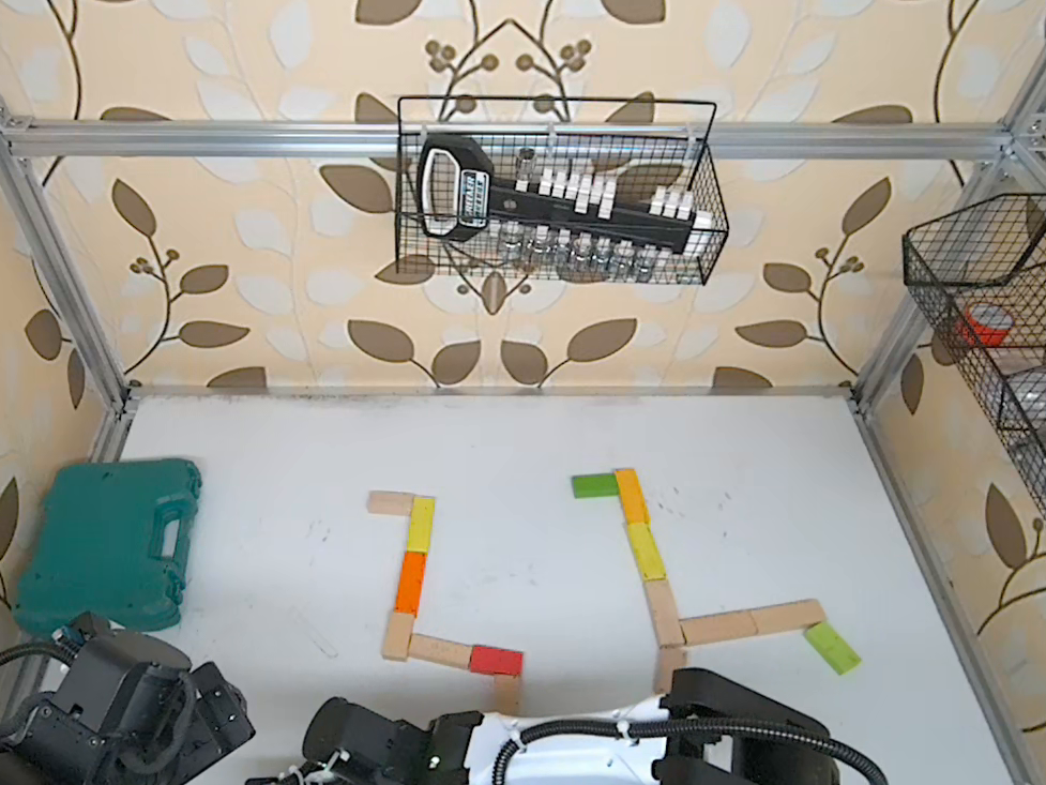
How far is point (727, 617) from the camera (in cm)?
98.0
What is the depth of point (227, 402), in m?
1.225
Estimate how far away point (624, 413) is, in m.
1.203
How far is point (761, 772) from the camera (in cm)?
50.1
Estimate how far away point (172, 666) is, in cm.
47.8
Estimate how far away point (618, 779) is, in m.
0.514
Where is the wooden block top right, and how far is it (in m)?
(715, 627), 0.966 m
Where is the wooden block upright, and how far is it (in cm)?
(791, 616), 97.8 cm
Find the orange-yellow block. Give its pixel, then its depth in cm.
(630, 485), 110.1 cm
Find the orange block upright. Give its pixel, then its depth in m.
(408, 593), 0.998 m
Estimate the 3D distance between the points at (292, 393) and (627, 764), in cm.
86.7
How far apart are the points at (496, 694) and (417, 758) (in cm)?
25.5
